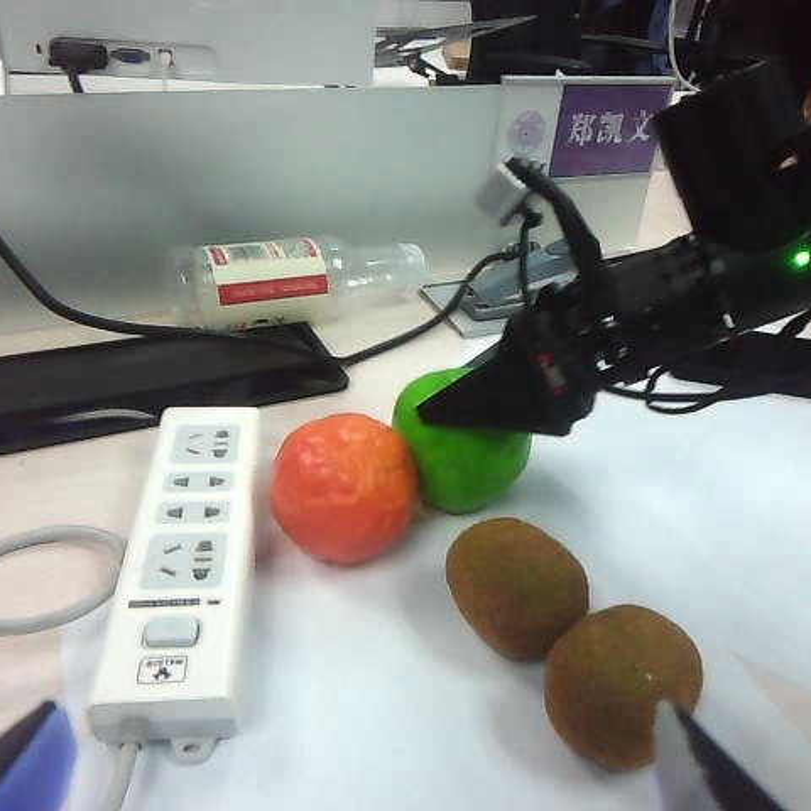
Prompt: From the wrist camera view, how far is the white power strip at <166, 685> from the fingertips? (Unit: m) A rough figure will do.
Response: 0.23

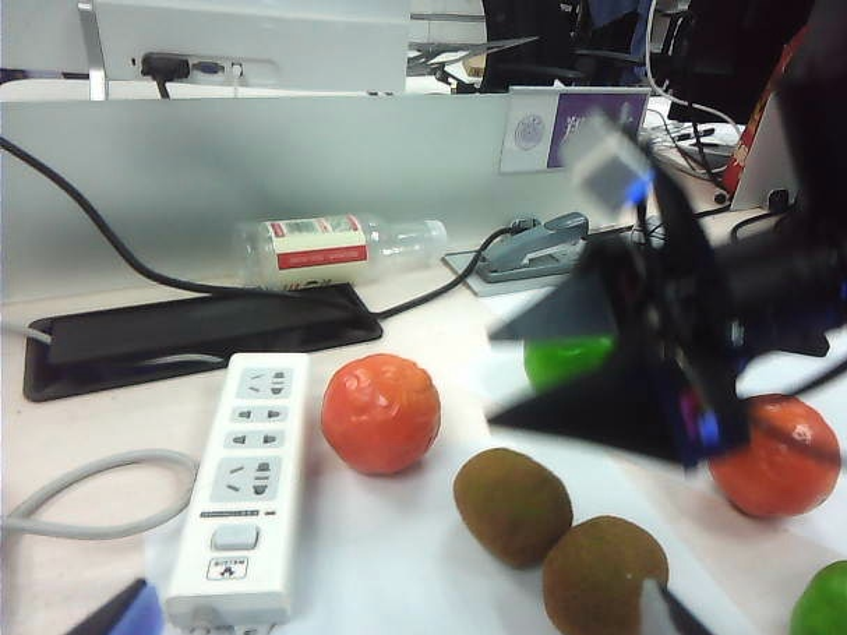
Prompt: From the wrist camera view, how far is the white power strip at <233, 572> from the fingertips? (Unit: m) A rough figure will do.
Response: 0.24

